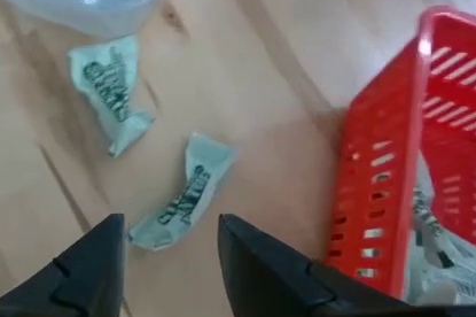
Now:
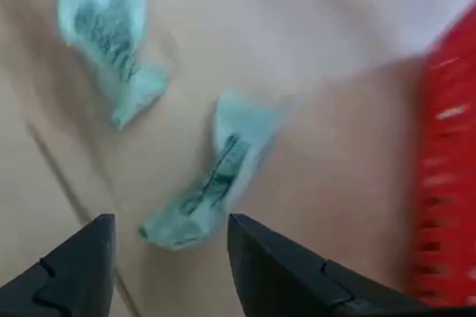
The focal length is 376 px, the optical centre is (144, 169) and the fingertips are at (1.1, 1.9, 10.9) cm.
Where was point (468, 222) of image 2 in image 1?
[360, 236]
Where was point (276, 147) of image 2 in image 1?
[230, 176]
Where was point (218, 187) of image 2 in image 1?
[187, 205]
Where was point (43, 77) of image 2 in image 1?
[54, 114]
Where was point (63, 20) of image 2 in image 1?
[74, 73]
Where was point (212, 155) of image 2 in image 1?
[183, 180]
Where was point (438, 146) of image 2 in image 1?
[349, 178]
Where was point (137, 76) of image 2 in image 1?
[129, 119]
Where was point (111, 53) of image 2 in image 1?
[110, 100]
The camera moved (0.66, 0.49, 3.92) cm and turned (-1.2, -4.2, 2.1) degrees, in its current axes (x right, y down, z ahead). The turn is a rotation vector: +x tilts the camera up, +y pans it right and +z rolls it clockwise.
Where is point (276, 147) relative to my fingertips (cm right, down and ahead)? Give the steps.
In image 1: (230, 176)
Lens distortion: small
Without the rotation = (230, 176) rotated by (1.2, 4.2, -2.1) degrees = (260, 164)
Parallax in y = 164 - 147 = 17 px
Pixels from centre = 164 - 169 = -5 px
Depth = (focal length · move down - pixels from centre · move ahead) / parallax = (376 · 0.49 - (-5) · 3.92) / 17 = (184.24 - (-19.6)) / 17 = 203.84 / 17 = 12.0 cm
Right of the camera = (x - centre x) · depth / focal length = (276 - 144) · 12.0 / 376 = 4.2 cm
Down from the camera = (y - centre y) · depth / focal length = (147 - 169) · 12.0 / 376 = -0.7 cm
Offset = (right, down, depth) - fingertips = (4.2, -0.7, 12.0) - (1.1, 1.9, 10.9) = (3.1, -2.6, 1.1) cm
Would closing now pinch that exact spot? no
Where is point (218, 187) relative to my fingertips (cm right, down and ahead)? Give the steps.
In image 1: (187, 205)
Lens distortion: small
Without the rotation = (187, 205) rotated by (1.2, 4.2, -2.1) degrees = (216, 195)
Parallax in y = 195 - 187 = 8 px, too small to triangulate
Estimated depth ≈ 11.4 cm
Right of the camera = (x - centre x) · depth / focal length = (218 - 144) · 11.4 / 376 = 2.2 cm
Down from the camera = (y - centre y) · depth / focal length = (187 - 169) · 11.4 / 376 = 0.5 cm
Offset = (right, down, depth) - fingertips = (2.2, 0.5, 11.4) - (1.1, 1.9, 10.9) = (1.1, -1.4, 0.5) cm
Would closing now pinch that exact spot? maybe
